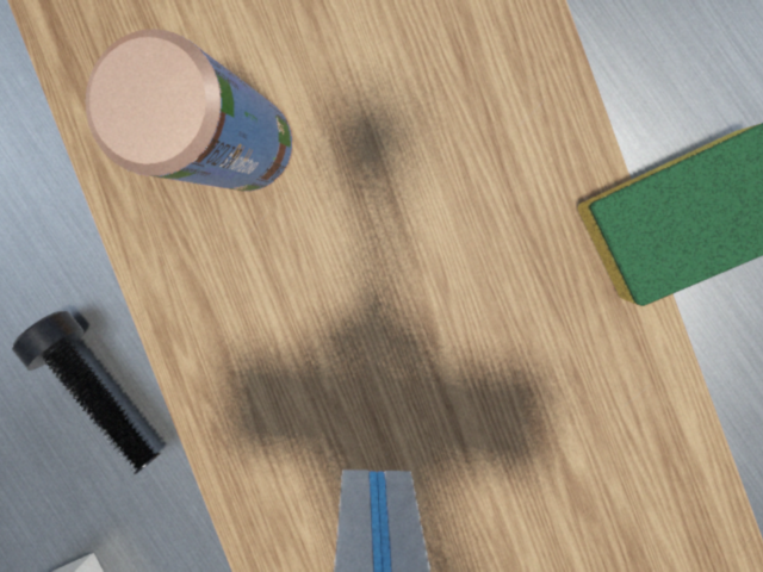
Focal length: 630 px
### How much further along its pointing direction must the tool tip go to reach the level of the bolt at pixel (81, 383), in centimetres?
About 17.0 cm.

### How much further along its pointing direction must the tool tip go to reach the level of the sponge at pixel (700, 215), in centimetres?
About 17.7 cm.

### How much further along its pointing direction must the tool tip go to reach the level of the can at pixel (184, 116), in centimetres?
About 13.5 cm.

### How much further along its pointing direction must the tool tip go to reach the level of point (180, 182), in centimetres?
About 24.6 cm.

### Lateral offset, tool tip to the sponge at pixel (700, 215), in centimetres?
Right: 16.2 cm.

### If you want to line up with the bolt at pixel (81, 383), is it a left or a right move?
Left.

